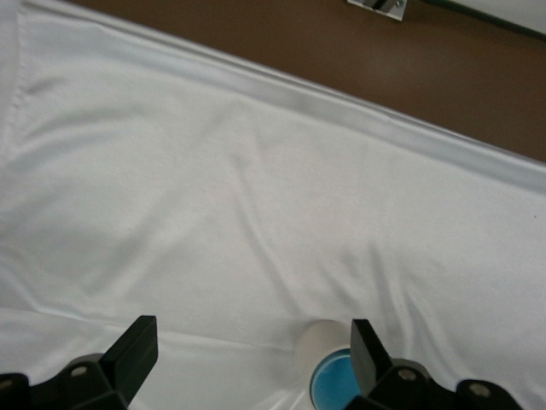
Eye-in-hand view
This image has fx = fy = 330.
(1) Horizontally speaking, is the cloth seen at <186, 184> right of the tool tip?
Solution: no
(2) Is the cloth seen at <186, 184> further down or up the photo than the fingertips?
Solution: up
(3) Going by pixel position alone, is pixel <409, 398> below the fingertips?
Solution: yes
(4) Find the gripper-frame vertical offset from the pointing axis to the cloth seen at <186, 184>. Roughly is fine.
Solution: up 7 centimeters
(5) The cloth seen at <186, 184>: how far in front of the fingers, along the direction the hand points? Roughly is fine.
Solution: roughly 26 centimeters
